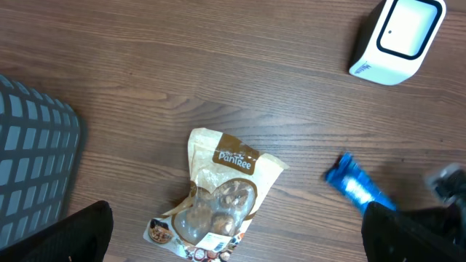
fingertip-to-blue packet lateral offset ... Right: 18.8 cm
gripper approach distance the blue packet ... 24.5 cm
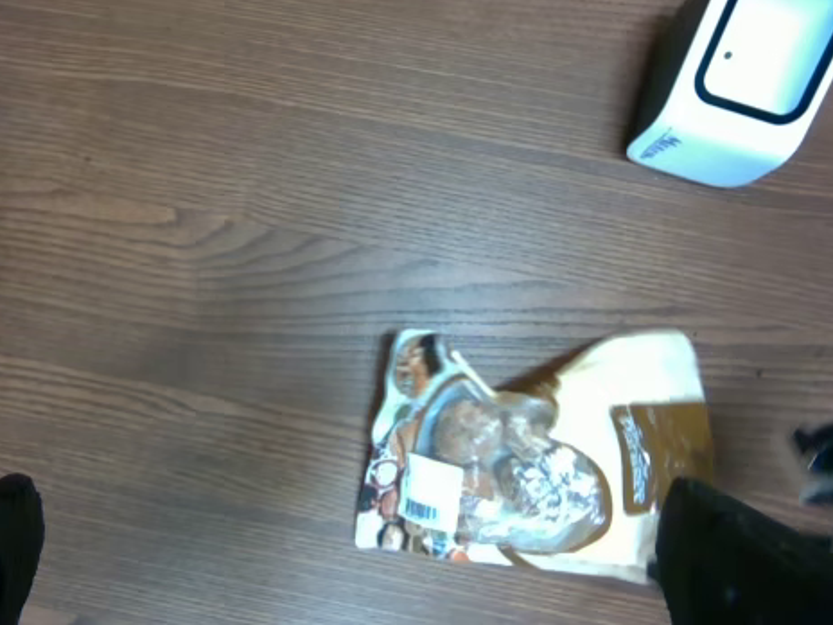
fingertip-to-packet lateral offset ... Right: 12.2 cm
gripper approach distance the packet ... 23.5 cm
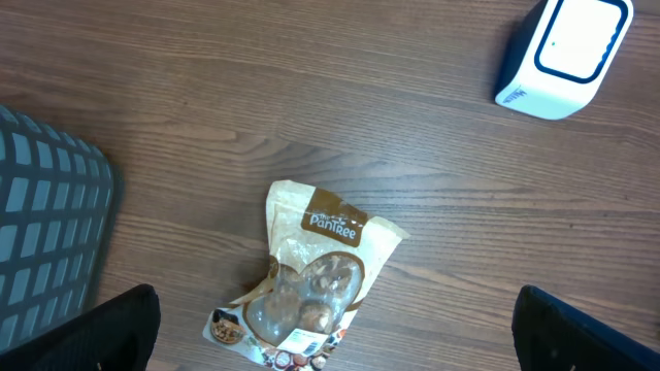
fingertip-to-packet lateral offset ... Left: 4.9 cm
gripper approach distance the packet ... 17.2 cm
